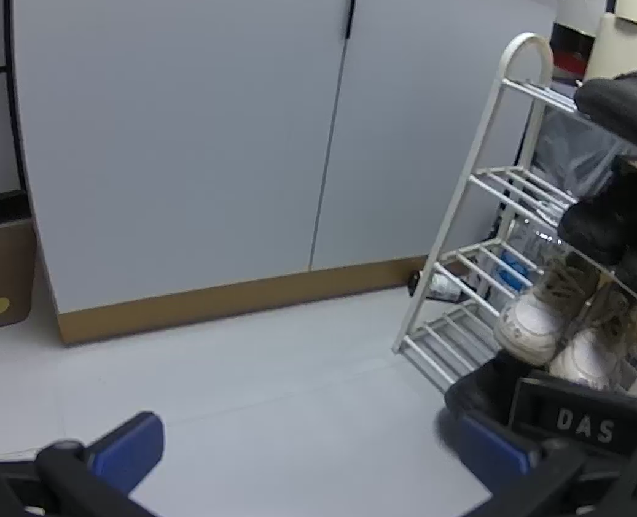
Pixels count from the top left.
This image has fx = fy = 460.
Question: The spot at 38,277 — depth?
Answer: 903 mm

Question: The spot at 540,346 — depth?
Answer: 560 mm

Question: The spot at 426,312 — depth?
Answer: 991 mm

